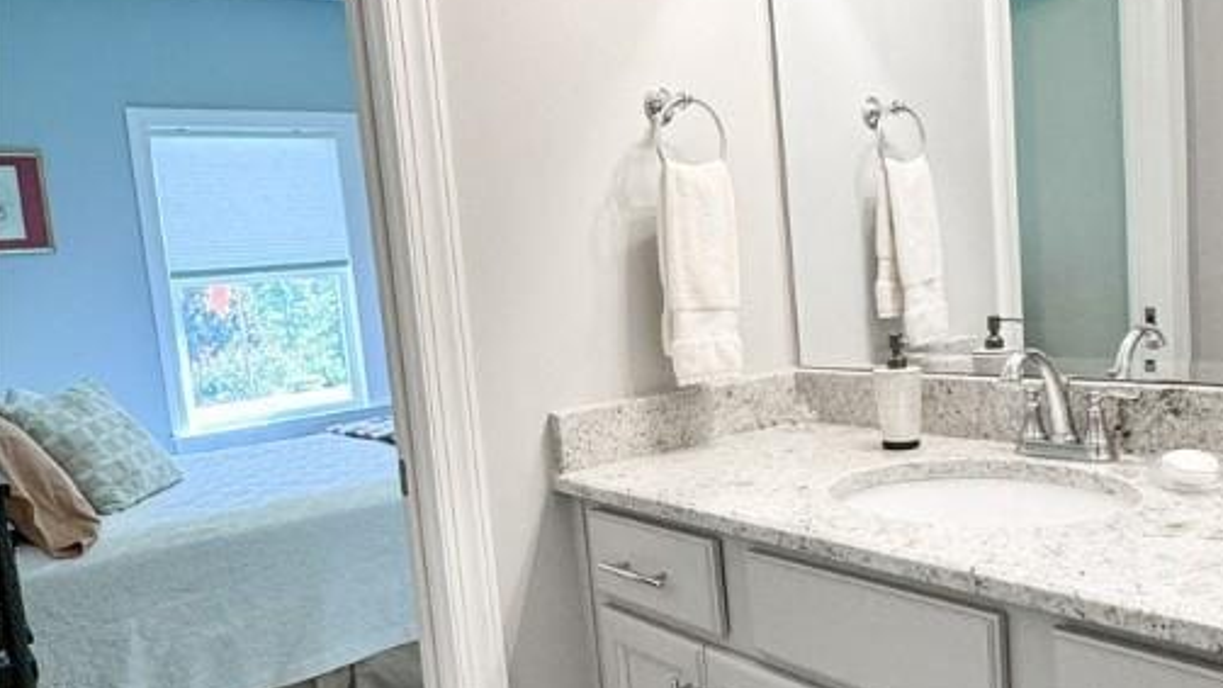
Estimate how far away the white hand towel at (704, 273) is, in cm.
175.1
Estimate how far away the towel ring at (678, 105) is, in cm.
181.0
